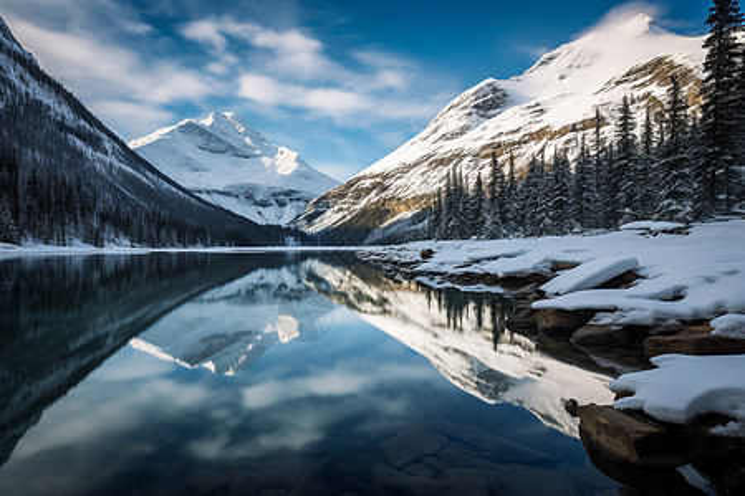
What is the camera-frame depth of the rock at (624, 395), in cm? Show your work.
Opposite edges: (613, 400), (633, 393)
True span across the view ~ 31.9 cm
Span in the image = sqrt((633 - 613)**2 + (400 - 393)**2) = 21 px
Focal length ~ 370 px
Depth = focal length * true span / span in the image = 370 * 31.9 / 21 = 562.0 cm
